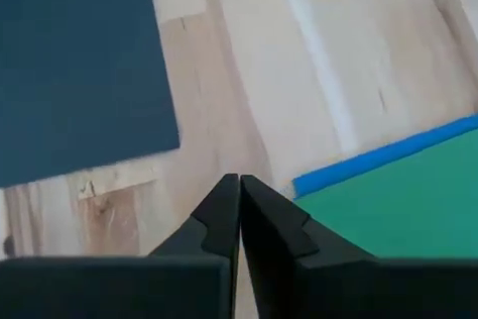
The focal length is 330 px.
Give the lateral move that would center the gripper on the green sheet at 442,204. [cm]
right by 9.8 centimeters

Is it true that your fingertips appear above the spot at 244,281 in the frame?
yes

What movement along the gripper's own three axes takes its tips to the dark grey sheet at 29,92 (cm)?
left by 10.8 centimeters, up by 1.7 centimeters, forward by 7.5 centimeters

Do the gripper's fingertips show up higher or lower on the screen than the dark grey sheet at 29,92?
lower

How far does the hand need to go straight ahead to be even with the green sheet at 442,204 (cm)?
approximately 3.7 centimeters

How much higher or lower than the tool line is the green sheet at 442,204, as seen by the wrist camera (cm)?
down by 2.8 centimeters

